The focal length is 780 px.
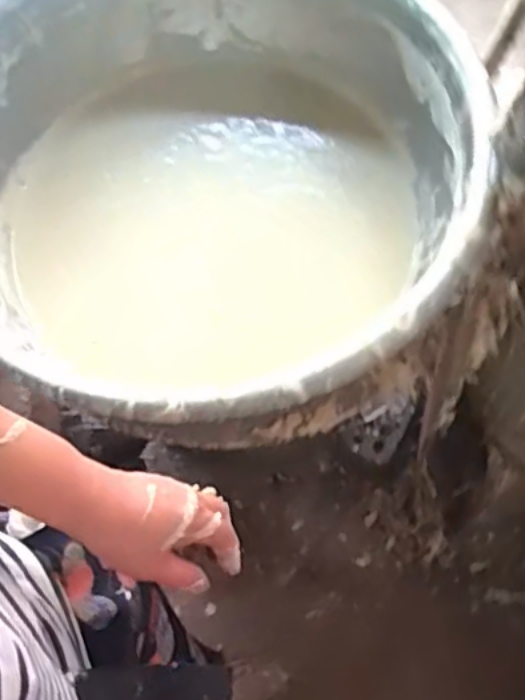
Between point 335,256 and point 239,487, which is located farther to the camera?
point 239,487

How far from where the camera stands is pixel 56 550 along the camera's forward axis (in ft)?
1.829

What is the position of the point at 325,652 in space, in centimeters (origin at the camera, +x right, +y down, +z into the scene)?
(10.5, 50.4, 125.7)

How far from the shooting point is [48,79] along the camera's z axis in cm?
95.4

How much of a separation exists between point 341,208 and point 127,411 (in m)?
0.406

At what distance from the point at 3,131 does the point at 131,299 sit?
23.3cm

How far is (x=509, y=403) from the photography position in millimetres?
887

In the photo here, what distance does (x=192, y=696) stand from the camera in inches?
22.02

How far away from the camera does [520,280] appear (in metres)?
0.764

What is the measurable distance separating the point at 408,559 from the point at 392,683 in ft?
0.674

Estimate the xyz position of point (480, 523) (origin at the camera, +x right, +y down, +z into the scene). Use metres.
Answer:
(0.374, 0.297, 1.310)

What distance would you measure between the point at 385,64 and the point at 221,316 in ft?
1.144

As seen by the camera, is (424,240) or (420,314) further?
(424,240)

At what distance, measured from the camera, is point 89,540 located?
0.464 m

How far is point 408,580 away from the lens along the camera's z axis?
4.233ft

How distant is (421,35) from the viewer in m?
0.853

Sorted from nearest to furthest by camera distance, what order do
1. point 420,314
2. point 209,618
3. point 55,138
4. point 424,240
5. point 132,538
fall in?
point 132,538 < point 420,314 < point 424,240 < point 55,138 < point 209,618

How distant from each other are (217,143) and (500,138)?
37.6cm

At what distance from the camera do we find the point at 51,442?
456mm

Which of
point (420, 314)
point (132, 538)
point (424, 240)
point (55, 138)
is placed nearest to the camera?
point (132, 538)

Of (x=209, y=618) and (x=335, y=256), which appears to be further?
(x=209, y=618)

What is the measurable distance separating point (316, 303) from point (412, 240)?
13.3 cm

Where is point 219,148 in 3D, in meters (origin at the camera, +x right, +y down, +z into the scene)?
(-0.051, -0.239, 0.972)
